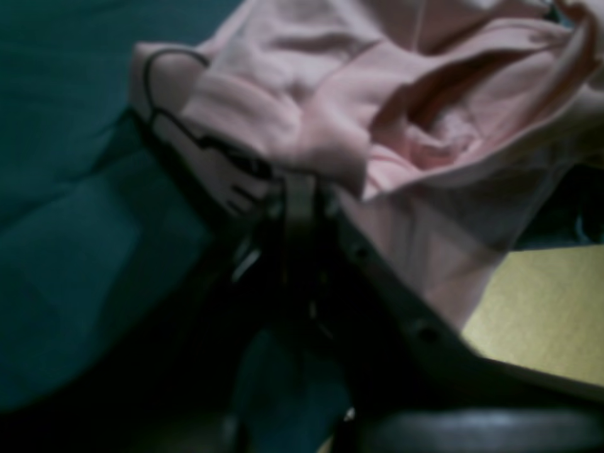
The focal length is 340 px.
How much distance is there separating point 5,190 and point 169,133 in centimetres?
7.1

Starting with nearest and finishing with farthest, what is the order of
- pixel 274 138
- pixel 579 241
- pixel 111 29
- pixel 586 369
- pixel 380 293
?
1. pixel 380 293
2. pixel 274 138
3. pixel 111 29
4. pixel 579 241
5. pixel 586 369

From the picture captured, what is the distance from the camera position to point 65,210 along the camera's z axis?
14.6cm

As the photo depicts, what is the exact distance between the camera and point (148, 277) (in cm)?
15.4

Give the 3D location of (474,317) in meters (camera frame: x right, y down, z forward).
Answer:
(0.524, 0.278, 1.041)

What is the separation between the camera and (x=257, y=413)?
0.162 m

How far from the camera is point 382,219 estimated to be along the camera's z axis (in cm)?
16.1

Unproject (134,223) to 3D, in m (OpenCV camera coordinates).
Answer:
(-0.076, -0.001, 0.155)

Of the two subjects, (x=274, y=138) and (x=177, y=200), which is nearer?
(x=274, y=138)

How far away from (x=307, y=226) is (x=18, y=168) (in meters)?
0.130

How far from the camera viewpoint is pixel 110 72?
0.519 ft

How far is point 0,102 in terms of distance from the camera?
0.467 feet

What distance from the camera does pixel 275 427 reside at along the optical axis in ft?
0.539

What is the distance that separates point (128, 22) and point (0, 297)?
0.444ft

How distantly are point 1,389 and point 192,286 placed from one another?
0.400 feet

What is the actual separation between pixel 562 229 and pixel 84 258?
0.980m

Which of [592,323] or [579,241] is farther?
[592,323]

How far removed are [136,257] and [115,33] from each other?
10.6 cm

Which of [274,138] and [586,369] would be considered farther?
[586,369]

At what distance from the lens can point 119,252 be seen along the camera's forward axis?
5.95 inches

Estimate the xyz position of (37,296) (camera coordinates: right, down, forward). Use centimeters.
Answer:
(-10.9, 2.9, 13.9)

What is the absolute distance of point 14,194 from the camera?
0.461 feet

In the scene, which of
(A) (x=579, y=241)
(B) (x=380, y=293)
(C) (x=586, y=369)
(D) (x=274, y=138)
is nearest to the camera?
(B) (x=380, y=293)
